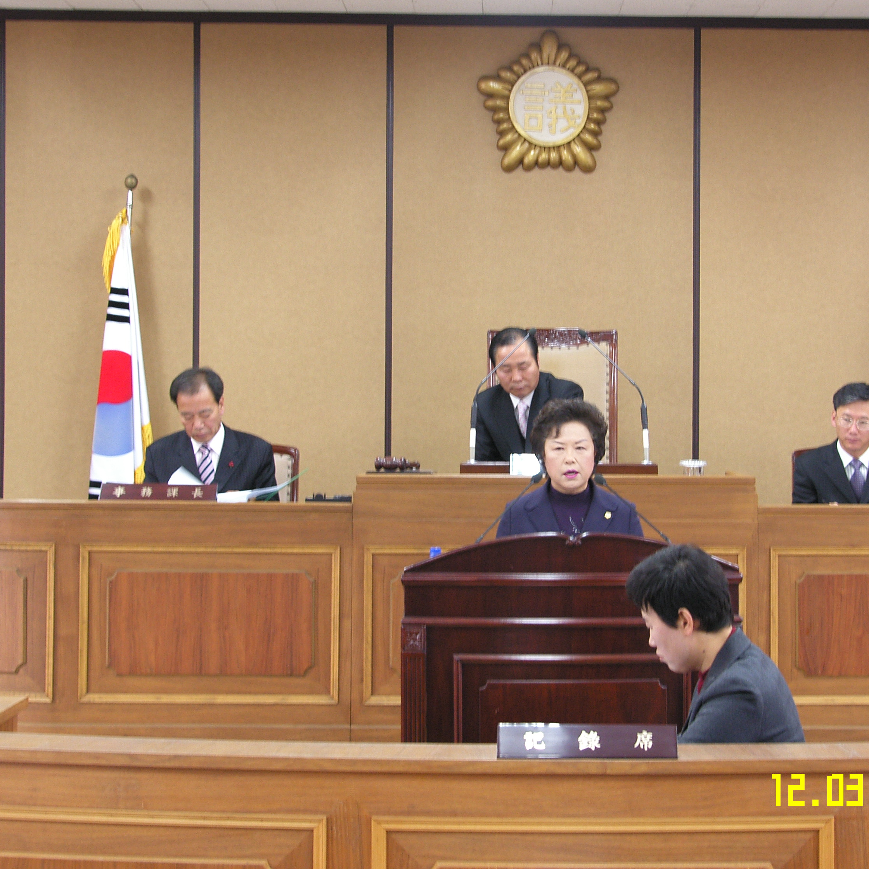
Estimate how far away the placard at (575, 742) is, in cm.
350.0
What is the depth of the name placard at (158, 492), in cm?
620.0
